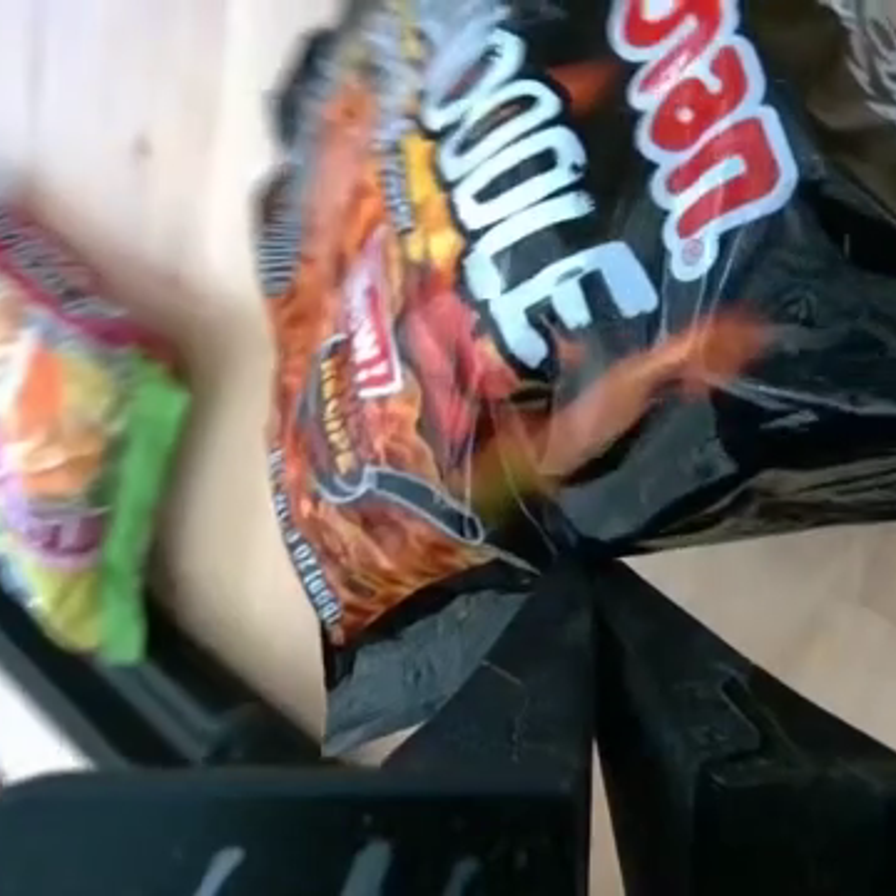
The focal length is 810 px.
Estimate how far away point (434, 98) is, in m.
0.108
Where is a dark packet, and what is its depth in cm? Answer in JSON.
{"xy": [693, 297], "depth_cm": 8.5}
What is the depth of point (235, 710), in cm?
24.9
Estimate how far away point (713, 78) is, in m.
0.087
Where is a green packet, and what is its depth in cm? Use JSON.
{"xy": [38, 474], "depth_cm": 22.8}
